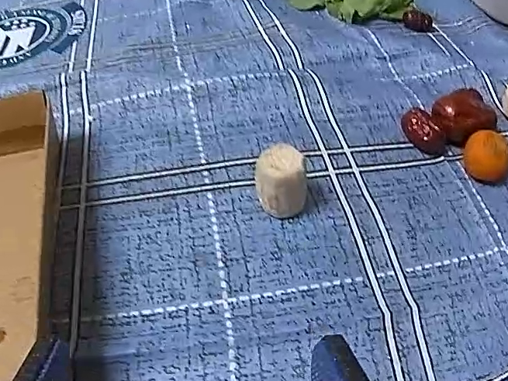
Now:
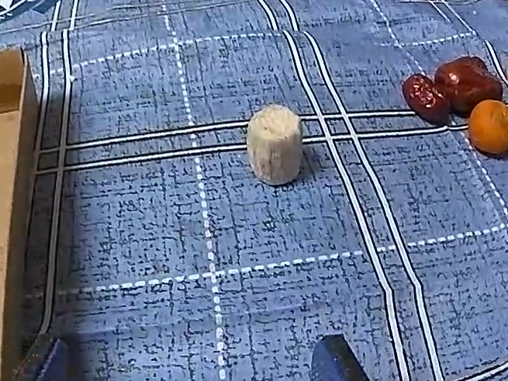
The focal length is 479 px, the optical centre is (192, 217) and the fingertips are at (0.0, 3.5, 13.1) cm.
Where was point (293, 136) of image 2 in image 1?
[297, 172]
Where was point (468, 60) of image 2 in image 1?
[465, 92]
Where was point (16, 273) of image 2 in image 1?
[44, 301]
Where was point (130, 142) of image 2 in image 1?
[147, 179]
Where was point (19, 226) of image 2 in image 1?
[45, 258]
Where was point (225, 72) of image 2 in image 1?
[234, 111]
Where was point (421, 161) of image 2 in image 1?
[419, 191]
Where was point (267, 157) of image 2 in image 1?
[274, 192]
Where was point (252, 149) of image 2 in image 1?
[260, 185]
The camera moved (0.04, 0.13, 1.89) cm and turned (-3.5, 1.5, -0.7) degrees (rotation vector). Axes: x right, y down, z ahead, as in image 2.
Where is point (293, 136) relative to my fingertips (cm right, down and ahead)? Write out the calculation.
In image 1: (297, 172)
Lens distortion: small
Corrected for the turn = (297, 172) rotated by (3.5, -1.5, 0.7) degrees = (285, 144)
Parallax in x = 285 - 293 = -8 px, too small to triangulate
Depth by eye ~ 20.7 cm
Right of the camera ~ 4.5 cm
Down from the camera ~ -3.6 cm
Offset = (right, down, depth) - fingertips = (4.5, -3.6, 20.7) - (0.0, 3.5, 13.1) = (4.5, -7.1, 7.6) cm
Is that point where the fingertips would close? no
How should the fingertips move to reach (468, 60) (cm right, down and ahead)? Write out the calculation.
In image 1: (465, 92)
Lens distortion: too large to triangulate
Depth by eye ~ 26.0 cm
Right of the camera ~ 17.9 cm
Down from the camera ~ -10.2 cm
Offset = (right, down, depth) - fingertips = (17.9, -10.2, 26.0) - (0.0, 3.5, 13.1) = (17.9, -13.7, 12.9) cm
Is that point where the fingertips would close? no
